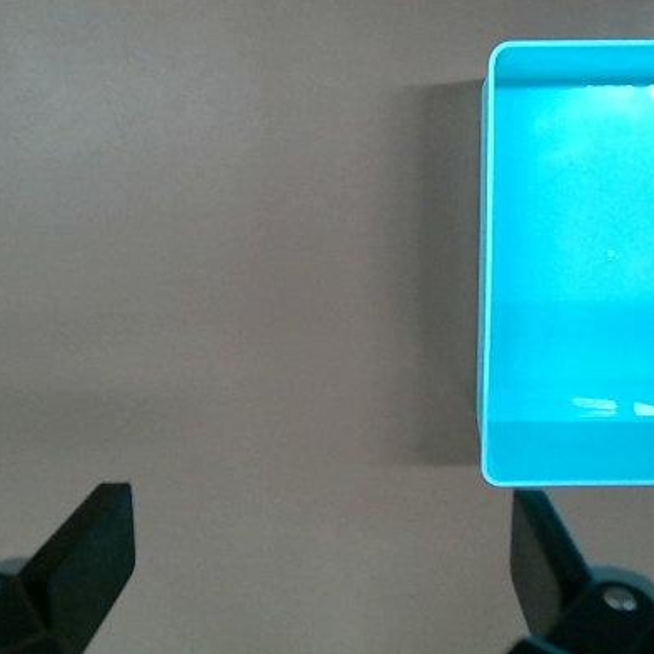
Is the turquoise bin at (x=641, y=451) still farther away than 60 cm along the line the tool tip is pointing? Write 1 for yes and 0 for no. 0
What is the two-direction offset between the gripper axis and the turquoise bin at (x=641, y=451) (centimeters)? Right: 23.6 cm, down: 13.5 cm.
